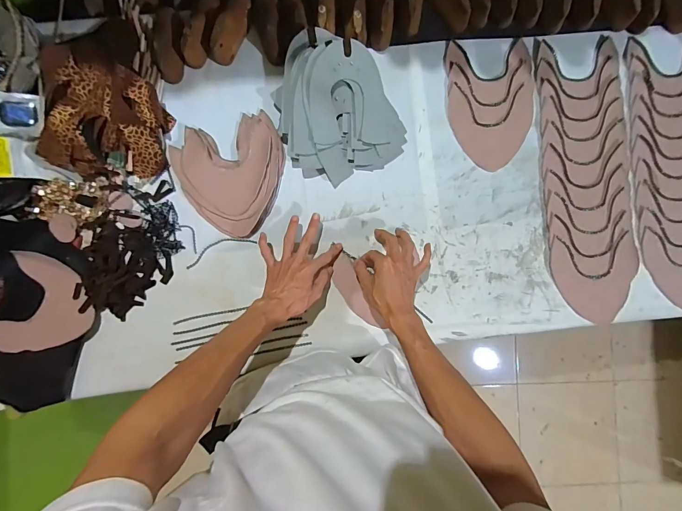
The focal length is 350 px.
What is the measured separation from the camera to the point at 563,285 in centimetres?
64.4

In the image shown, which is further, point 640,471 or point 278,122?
point 640,471

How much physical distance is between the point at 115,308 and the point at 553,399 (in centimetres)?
158.7

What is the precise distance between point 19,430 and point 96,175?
0.629m

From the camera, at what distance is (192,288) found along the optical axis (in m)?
0.636

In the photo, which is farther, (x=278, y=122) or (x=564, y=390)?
(x=564, y=390)

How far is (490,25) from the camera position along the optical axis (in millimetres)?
662

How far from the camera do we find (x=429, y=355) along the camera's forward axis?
466 millimetres

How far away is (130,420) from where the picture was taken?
1.031 feet

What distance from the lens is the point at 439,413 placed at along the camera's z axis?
428 mm

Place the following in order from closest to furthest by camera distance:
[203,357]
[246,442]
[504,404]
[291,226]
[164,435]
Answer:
[164,435] < [246,442] < [203,357] < [291,226] < [504,404]

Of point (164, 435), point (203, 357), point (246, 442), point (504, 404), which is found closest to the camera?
point (164, 435)

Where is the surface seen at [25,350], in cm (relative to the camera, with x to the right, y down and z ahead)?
(-52.7, 15.8, 59.8)

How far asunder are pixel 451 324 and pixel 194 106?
0.632m

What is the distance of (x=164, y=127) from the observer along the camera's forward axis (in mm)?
631

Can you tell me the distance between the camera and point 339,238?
2.130 feet

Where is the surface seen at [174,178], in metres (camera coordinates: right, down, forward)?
(-0.304, -0.142, 0.643)

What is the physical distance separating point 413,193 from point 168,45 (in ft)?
1.703

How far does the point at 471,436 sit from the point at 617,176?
589 millimetres

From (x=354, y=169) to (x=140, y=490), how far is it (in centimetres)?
53.8

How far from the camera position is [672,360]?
1435 mm

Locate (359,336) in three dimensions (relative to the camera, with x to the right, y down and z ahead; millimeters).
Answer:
(35, 147, 631)
